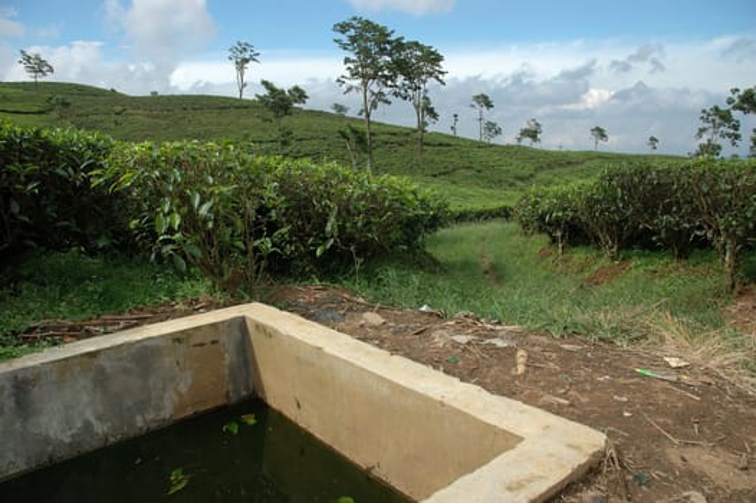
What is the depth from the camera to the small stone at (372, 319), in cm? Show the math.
Edges: (362, 316), (385, 321)
Physical size parallel to the image plane: about 16.6 cm
Apparent size = sqrt((385 - 362)^2 + (321 - 316)^2) = 24 px
Focal length: about 510 px
Depth = focal length * physical size / apparent size = 510 * 16.6 / 24 = 352.8 cm
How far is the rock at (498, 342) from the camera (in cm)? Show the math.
Edges: (484, 339), (513, 346)
Physical size parallel to the image plane: about 17.0 cm
Apparent size = sqrt((513 - 484)^2 + (346 - 339)^2) = 30 px
Depth = focal length * physical size / apparent size = 510 * 17.0 / 30 = 289.0 cm
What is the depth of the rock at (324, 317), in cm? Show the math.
Edges: (308, 316), (344, 316)
Physical size parallel to the image plane: about 25.5 cm
Apparent size = 344 - 308 = 36 px
Depth = focal length * physical size / apparent size = 510 * 25.5 / 36 = 361.2 cm
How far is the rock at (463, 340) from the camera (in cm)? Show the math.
Edges: (451, 338), (476, 338)
Physical size parallel to the image plane: about 14.9 cm
Apparent size = 476 - 451 = 25 px
Depth = focal length * physical size / apparent size = 510 * 14.9 / 25 = 304.0 cm
